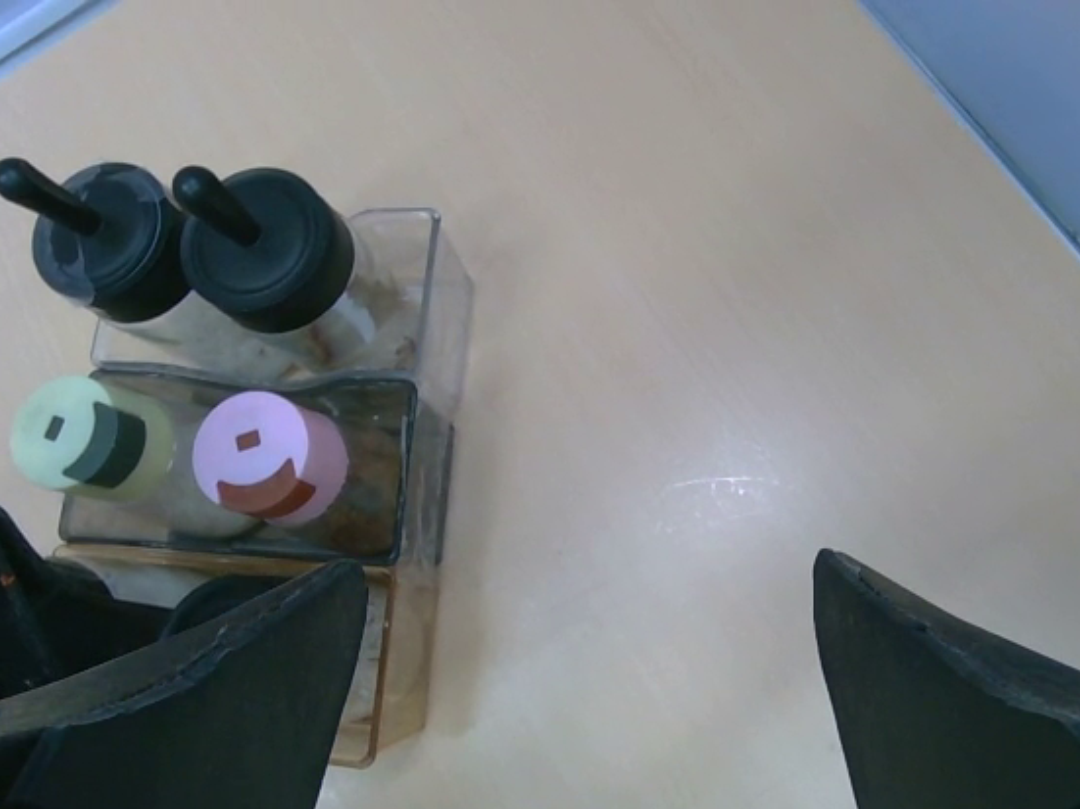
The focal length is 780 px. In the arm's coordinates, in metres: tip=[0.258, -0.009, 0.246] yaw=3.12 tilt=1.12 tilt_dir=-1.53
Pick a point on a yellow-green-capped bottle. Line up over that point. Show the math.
Yellow-green-capped bottle: pixel (67, 433)
Spot straight below the gripper: (672, 628)
Error right in the image ≈ -0.222 m
Error up in the image ≈ 0.072 m
Image right, in the arm's axes = (cos(yaw), sin(yaw)) = (cos(3.12), sin(3.12)) = (-1.000, 0.022)
Image up, in the arm's axes = (-sin(yaw), cos(yaw)) = (-0.022, -1.000)
Move = error right × image right + error up × image up = -0.222 × (-1.000, 0.022) + 0.072 × (-0.022, -1.000) = (0.220, -0.077) m
New position = tip + move = (0.258, -0.009) + (0.220, -0.077) = (0.478, -0.086) m
Length of the move = √(0.220² + (-0.077)²) = 0.233 m
Lined up already (within 0.02 m)? 0.233 ≥ 0.02, so no
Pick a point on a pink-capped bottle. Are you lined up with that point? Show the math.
Pink-capped bottle: pixel (267, 457)
Spot straight below the gripper: (672, 628)
Error right in the image ≈ -0.137 m
Error up in the image ≈ 0.059 m
Image right, in the arm's axes = (cos(yaw), sin(yaw)) = (cos(3.12), sin(3.12)) = (-1.000, 0.022)
Image up, in the arm's axes = (-sin(yaw), cos(yaw)) = (-0.022, -1.000)
Move = error right × image right + error up × image up = -0.137 × (-1.000, 0.022) + 0.059 × (-0.022, -1.000) = (0.136, -0.062) m
New position = tip + move = (0.258, -0.009) + (0.136, -0.062) = (0.394, -0.071) m
Length of the move = √(0.136² + (-0.062)²) = 0.149 m
Lined up (within 0.02 m)? 0.149 ≥ 0.02, so no
